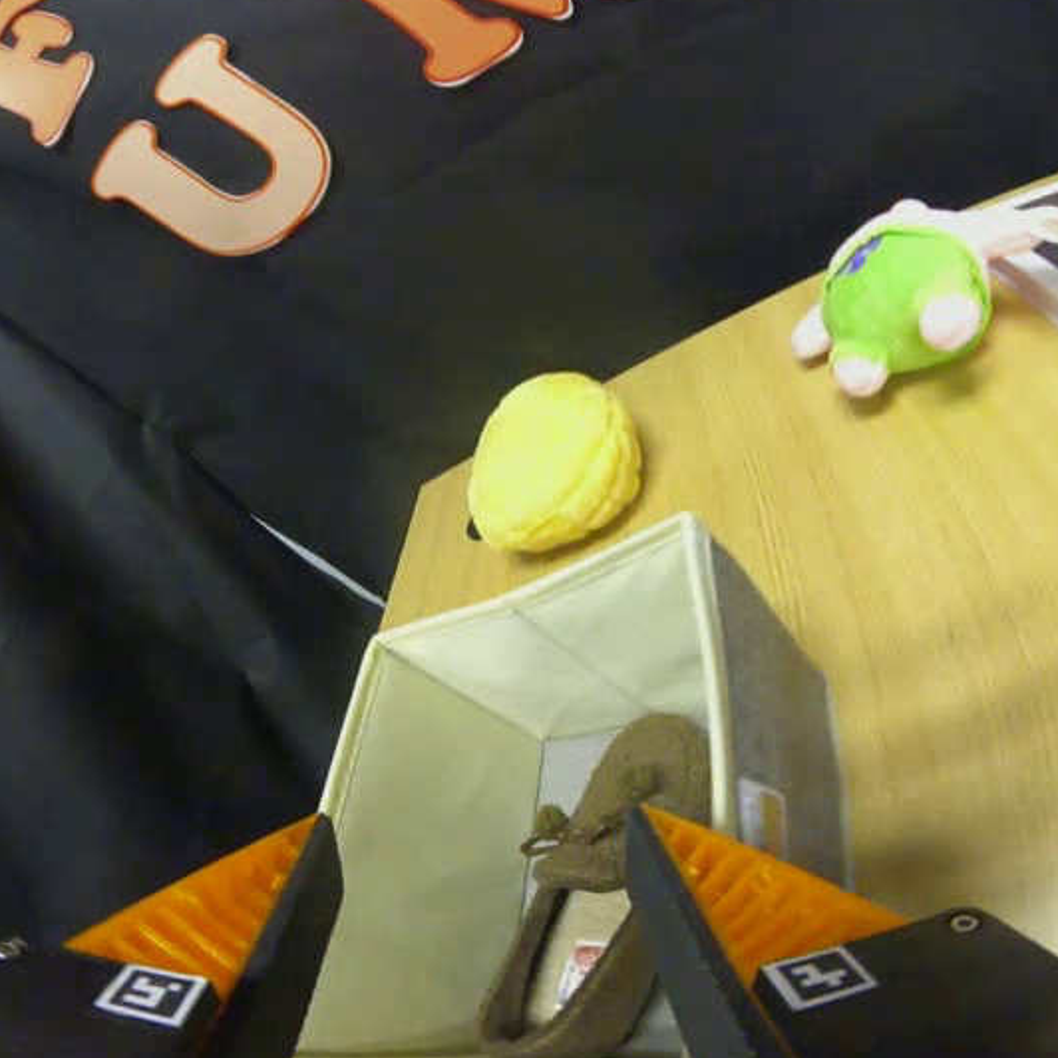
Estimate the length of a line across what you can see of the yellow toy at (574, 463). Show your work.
Physical size: about 14.1 cm
Opposite edges: (470, 463), (643, 463)
Apparent size = 643 - 470 = 173 px
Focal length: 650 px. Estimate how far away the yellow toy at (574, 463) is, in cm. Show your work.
Distance from the camera = focal length * physical size / apparent size = 650 * 14.1 / 173 = 53.0 cm
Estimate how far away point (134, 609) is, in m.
0.811
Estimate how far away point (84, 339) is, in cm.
77.0
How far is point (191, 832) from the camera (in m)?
0.754
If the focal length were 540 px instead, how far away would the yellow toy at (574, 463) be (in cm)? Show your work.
Distance from the camera = focal length * physical size / apparent size = 540 * 14.1 / 173 = 44.0 cm
